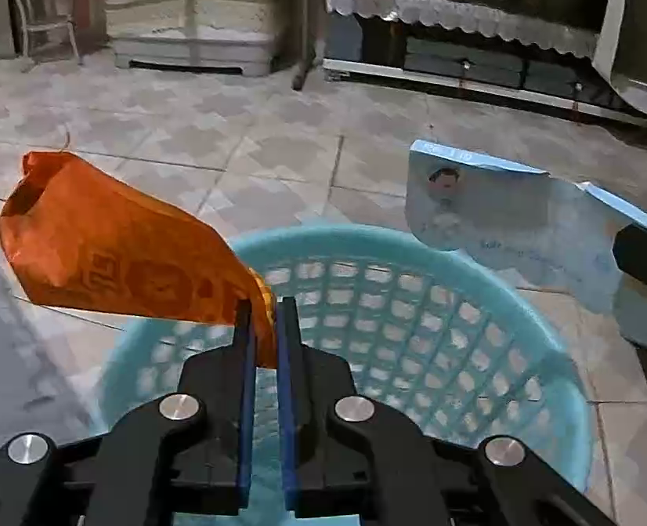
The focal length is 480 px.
1. Between the spot at pixel (x=636, y=69) and the spot at pixel (x=77, y=334), which is nearer the lens?
the spot at pixel (x=77, y=334)
2. Between the spot at pixel (x=336, y=186) and the spot at pixel (x=278, y=47), which is nearer the lens?
the spot at pixel (x=336, y=186)
3. Between the spot at pixel (x=493, y=371) and the spot at pixel (x=218, y=219), which is nearer the lens?
the spot at pixel (x=493, y=371)
4. The spot at pixel (x=147, y=226) — depth? (Unit: centimetres)
11.1 cm
